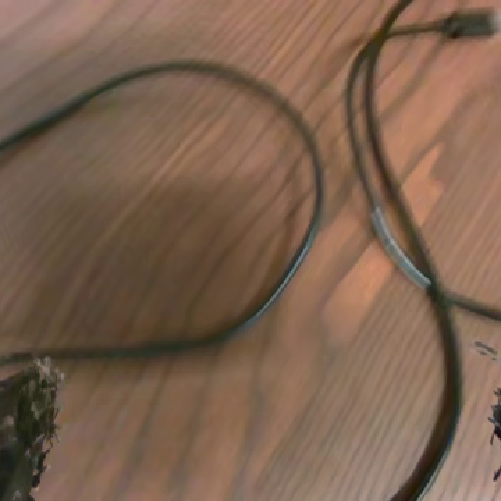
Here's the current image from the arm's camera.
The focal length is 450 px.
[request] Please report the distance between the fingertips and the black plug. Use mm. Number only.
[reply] 273
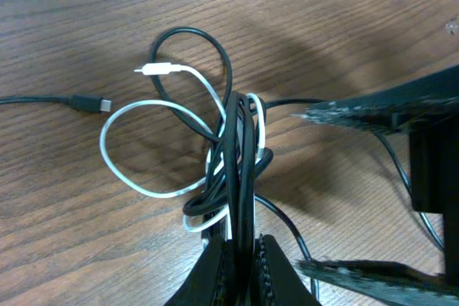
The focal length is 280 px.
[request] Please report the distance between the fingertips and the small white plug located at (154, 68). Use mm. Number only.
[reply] 176
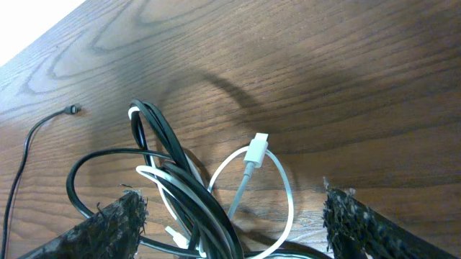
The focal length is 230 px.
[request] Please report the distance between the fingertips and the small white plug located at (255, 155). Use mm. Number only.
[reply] 66
